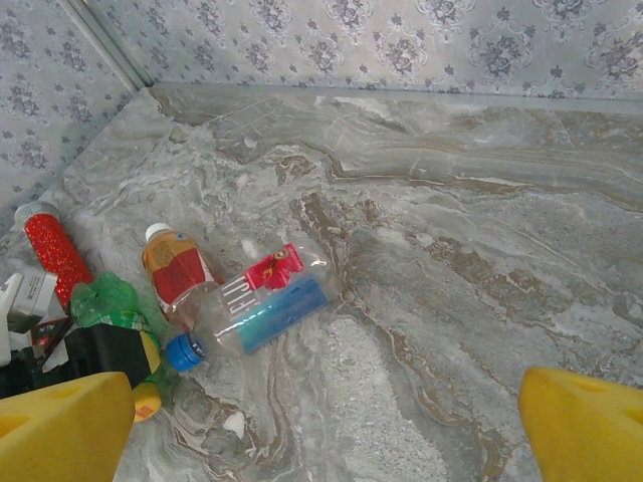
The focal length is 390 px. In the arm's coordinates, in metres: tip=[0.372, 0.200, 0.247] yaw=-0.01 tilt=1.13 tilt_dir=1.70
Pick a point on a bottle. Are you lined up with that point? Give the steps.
Bottle: at (288, 285)
Where the gripper would land if lowered straight down: below the picture
Gap right in the picture ≈ -0.081 m
Gap up in the picture ≈ 0.143 m
Picture right, in the arm's axes = (cos(yaw), sin(yaw)) = (cos(-0.01), sin(-0.01)) = (1.000, -0.010)
Picture up, in the arm's axes = (-sin(yaw), cos(yaw)) = (0.010, 1.000)
Move = gap right · picture right + gap up · picture up = -0.081 · (1.000, -0.010) + 0.143 · (0.010, 1.000) = (-0.080, 0.144) m
New position = tip + move = (0.372, 0.200) + (-0.080, 0.144) = (0.292, 0.344) m
Distance to move = √((-0.080)² + 0.144²) = 0.165 m
Lined up (within 0.02 m)? 0.165 ≥ 0.02, so no
